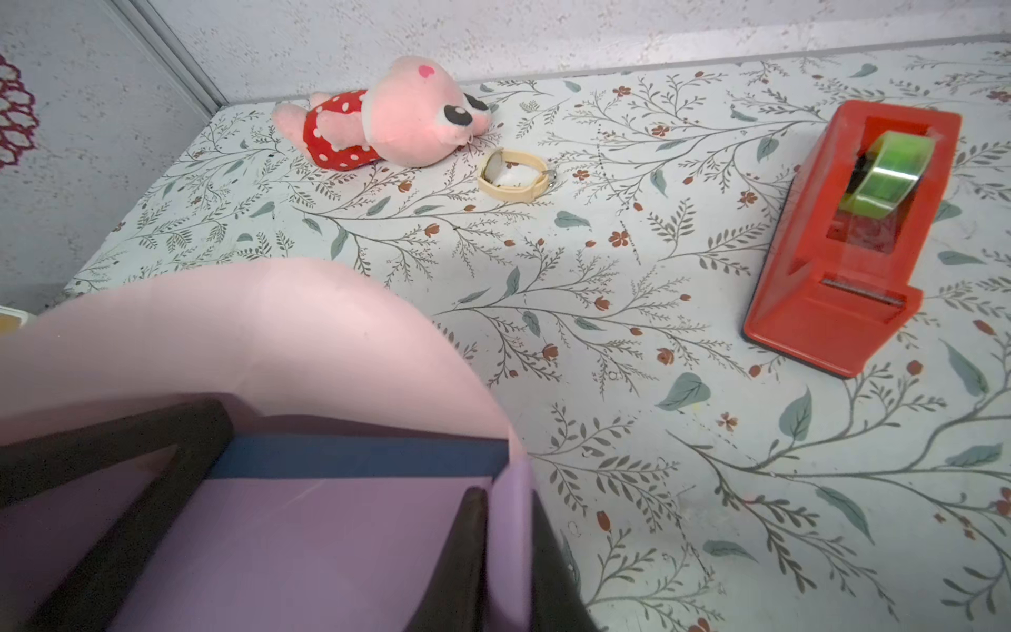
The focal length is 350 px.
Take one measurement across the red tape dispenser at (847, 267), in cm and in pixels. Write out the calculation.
Real size ≈ 15.7 cm
Edges: (814, 365), (903, 107)
Size in pixels = √((903 − 814)² + (365 − 107)²) = 273 px
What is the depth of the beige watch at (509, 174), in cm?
32.5
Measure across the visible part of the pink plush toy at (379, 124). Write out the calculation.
Real size ≈ 17.6 cm
Edges: (304, 154), (462, 92)
Size in pixels = √((462 − 304)² + (154 − 92)²) = 170 px
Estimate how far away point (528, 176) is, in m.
0.348
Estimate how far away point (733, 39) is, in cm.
40.1
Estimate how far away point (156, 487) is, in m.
0.103
